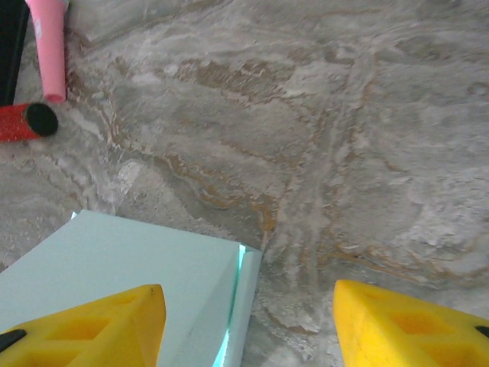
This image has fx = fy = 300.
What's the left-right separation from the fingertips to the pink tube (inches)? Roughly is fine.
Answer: left: 9
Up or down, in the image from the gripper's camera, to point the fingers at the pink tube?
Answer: up
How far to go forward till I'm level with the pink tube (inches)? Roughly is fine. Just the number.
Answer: 13
